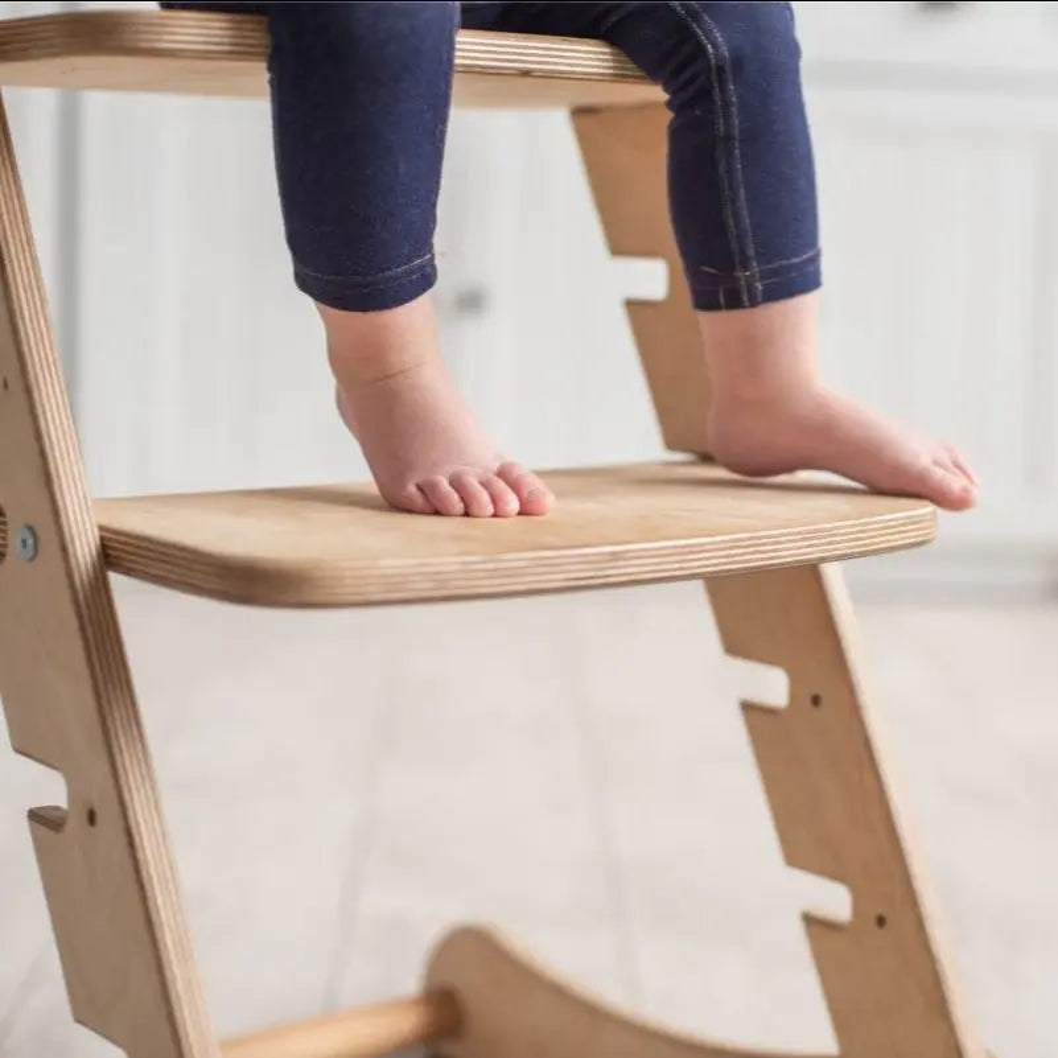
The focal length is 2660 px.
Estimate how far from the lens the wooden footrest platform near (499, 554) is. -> Close to 117.1cm.
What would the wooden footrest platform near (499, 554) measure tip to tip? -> Approximately 38.0cm.
